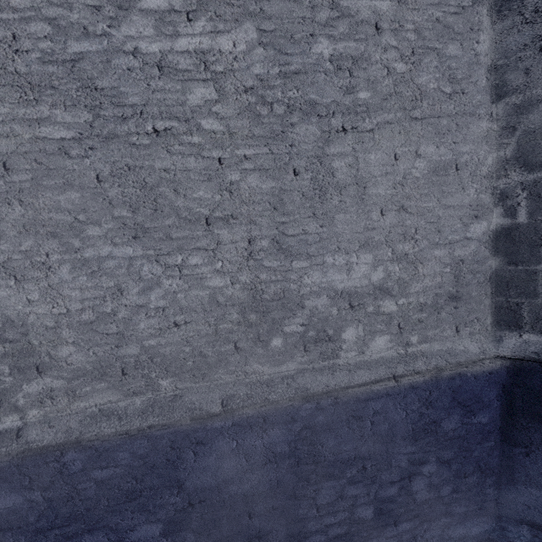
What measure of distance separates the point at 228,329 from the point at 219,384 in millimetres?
514

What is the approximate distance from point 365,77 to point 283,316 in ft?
7.47

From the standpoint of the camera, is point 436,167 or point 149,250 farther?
point 436,167

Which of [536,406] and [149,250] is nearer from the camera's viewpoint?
[149,250]

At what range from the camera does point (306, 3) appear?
2299 millimetres

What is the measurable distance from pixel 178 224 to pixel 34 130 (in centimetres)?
126

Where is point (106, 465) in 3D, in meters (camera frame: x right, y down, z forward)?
(-1.35, 1.59, 2.21)

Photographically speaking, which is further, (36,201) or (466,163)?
(466,163)

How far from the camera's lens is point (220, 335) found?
244 centimetres

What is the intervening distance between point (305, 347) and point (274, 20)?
2.86 m

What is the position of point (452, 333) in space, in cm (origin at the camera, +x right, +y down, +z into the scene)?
(188, 64, 280)

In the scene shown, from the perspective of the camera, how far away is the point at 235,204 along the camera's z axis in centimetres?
236

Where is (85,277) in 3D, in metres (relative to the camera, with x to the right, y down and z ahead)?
(-1.52, 0.05, 2.23)

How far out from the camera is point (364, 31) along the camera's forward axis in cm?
239

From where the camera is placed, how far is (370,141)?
8.16 feet

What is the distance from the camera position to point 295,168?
241 centimetres

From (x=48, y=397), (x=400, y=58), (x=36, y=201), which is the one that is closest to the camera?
(x=36, y=201)

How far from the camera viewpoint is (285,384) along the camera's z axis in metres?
2.50

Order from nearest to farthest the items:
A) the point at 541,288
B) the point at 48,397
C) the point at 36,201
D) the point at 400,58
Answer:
the point at 36,201 < the point at 48,397 < the point at 400,58 < the point at 541,288

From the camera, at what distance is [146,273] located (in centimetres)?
229

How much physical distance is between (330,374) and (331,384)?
93mm

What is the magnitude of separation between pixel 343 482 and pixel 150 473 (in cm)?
177

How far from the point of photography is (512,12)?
8.13 ft
